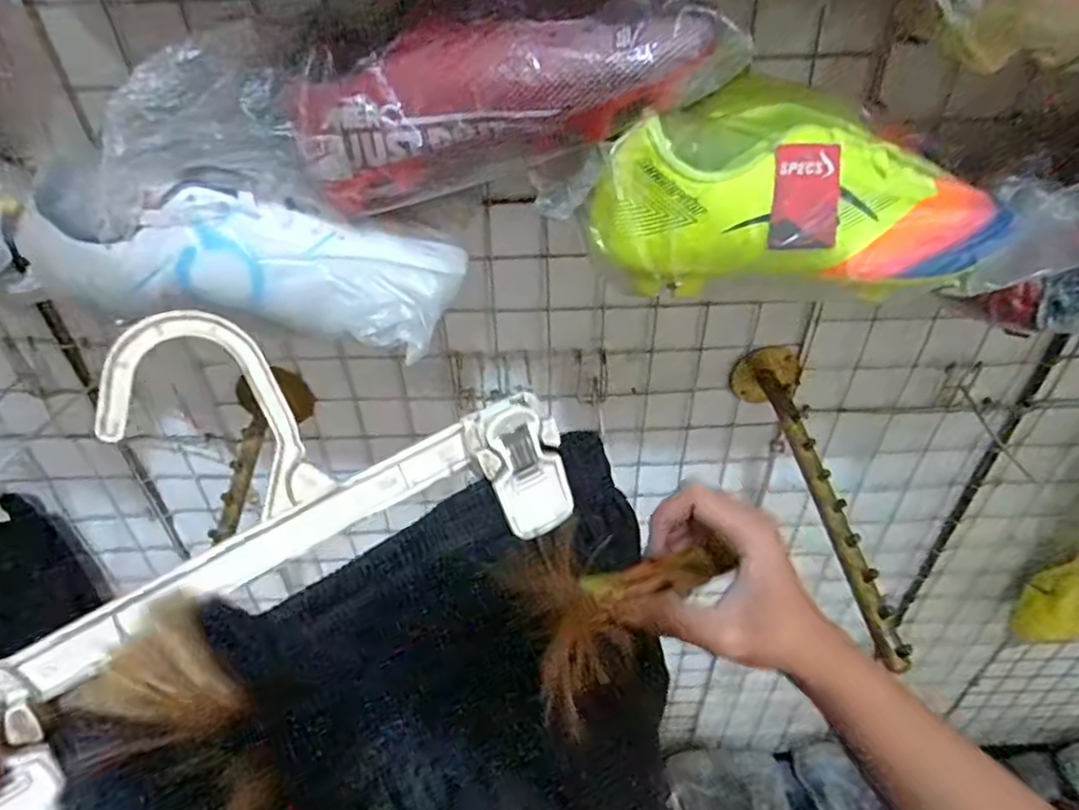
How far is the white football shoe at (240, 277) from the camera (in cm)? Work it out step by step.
Edge pixels: (16, 224), (456, 297)
Real size parallel to the image plane ~ 26.7 cm
Apparent size = sqrt((456 - 16)**2 + (297 - 224)**2) = 446 px
Focal length ~ 660 px
Distance = focal length * real size / apparent size = 660 * 26.7 / 446 = 39.5 cm
